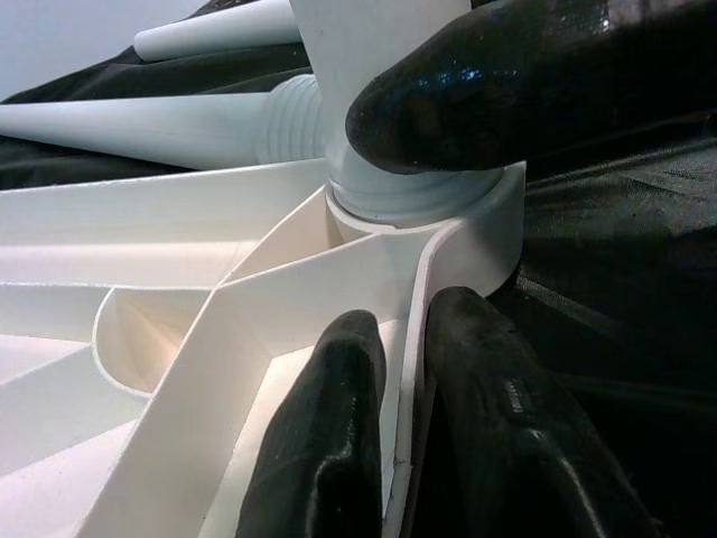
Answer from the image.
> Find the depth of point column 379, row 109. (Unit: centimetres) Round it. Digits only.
9
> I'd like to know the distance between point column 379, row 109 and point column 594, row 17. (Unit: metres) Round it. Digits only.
0.04
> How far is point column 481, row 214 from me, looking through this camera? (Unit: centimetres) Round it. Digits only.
11
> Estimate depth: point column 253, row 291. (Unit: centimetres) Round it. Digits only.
13
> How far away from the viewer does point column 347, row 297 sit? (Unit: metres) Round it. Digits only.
0.12
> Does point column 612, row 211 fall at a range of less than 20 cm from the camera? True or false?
True
